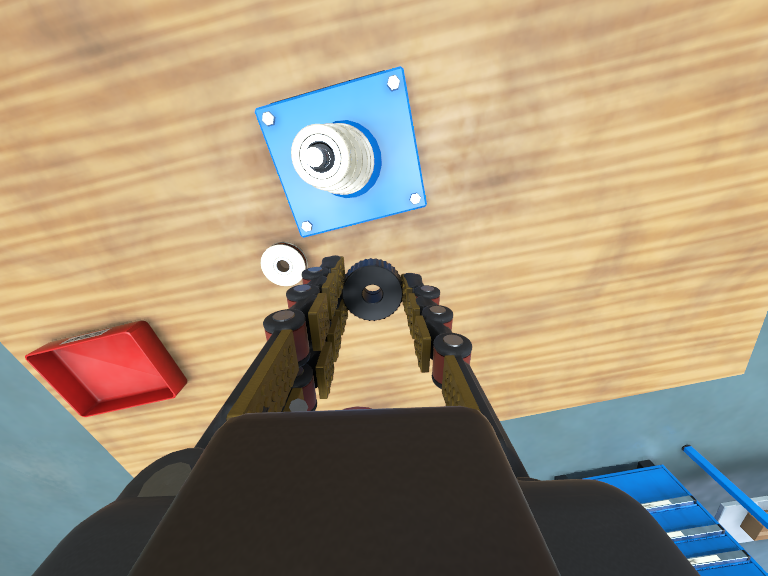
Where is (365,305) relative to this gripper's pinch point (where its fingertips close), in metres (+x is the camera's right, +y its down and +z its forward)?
(-0.005, 0.004, 0.009)

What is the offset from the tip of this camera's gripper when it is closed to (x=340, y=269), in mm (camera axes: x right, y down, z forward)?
(-20, -18, -3)

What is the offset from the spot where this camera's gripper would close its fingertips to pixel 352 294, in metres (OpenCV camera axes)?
(-0.013, -0.003, 0.006)

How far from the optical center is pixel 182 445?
1.758 ft

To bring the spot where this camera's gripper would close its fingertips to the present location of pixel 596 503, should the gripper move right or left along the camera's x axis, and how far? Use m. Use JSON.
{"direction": "right", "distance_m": 0.038}

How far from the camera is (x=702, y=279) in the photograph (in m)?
0.423

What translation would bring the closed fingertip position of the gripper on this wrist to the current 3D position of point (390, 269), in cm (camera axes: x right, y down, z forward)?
(1.0, -1.8, 0.1)

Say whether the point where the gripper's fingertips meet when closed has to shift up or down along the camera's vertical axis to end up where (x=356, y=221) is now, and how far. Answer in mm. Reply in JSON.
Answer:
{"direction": "up", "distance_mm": 93}

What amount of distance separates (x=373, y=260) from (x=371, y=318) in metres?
0.038

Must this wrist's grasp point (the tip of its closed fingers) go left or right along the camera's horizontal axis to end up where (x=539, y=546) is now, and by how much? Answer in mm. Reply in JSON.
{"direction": "right", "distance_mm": 18}

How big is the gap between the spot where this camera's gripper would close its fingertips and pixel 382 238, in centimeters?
22.6

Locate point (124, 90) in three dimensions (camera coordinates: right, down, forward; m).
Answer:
(-0.287, -0.218, 0.306)

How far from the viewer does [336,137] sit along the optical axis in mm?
167

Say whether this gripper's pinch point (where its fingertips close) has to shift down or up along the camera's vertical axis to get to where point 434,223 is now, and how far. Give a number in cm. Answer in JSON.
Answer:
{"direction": "up", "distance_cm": 9.5}

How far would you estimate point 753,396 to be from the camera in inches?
67.68

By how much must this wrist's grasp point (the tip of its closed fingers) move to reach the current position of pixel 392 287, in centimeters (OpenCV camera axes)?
(1.2, -0.7, 0.5)

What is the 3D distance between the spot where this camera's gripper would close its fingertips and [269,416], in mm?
138

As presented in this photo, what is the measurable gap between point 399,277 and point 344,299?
0.124 feet

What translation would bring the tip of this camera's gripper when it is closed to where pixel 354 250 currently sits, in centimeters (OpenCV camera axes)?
(-3.5, -6.0, 21.9)

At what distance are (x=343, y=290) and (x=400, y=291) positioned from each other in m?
0.036
